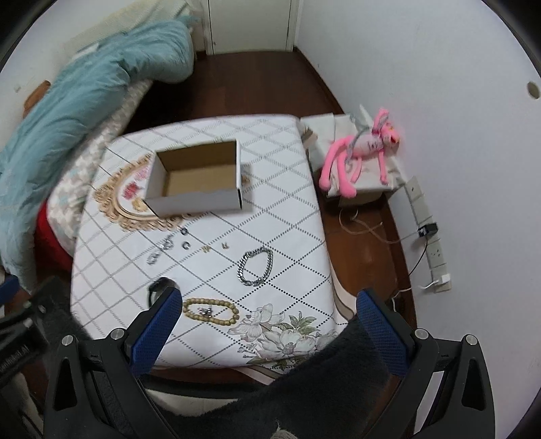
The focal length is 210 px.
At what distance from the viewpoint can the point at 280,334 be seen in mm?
315

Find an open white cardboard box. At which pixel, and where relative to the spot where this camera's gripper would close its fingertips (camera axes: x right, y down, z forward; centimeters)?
(200, 182), offset (-14.7, -13.5, 28.6)

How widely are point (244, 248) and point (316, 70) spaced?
1693 mm

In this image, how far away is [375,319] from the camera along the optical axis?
85mm

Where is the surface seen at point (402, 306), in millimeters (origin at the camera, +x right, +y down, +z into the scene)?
(577, 333, 726)

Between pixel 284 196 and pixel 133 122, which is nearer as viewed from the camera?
pixel 284 196

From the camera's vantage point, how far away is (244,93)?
124.7cm

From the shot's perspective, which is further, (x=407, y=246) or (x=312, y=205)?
(x=407, y=246)

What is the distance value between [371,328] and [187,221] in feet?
1.208

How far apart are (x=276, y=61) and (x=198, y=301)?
6.858ft

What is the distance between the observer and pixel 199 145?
375mm

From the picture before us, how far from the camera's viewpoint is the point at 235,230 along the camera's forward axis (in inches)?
15.00

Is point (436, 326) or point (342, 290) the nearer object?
point (342, 290)

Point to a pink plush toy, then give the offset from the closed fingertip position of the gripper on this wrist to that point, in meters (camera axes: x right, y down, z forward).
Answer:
(358, 152), offset (0.367, -0.355, 0.633)

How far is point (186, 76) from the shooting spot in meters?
1.084

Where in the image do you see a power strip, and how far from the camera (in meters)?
(429, 236), 0.593 meters

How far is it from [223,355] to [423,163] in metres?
0.823

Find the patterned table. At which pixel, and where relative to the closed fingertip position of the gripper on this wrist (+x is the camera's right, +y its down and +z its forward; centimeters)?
(291, 216), offset (4.1, -6.1, 26.7)

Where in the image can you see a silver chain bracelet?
[256,266]

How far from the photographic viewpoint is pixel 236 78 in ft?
4.398

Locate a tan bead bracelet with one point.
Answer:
(210,311)

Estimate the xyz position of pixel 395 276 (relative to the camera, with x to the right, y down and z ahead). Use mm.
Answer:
(571, 211, 802)

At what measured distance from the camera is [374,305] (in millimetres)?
88
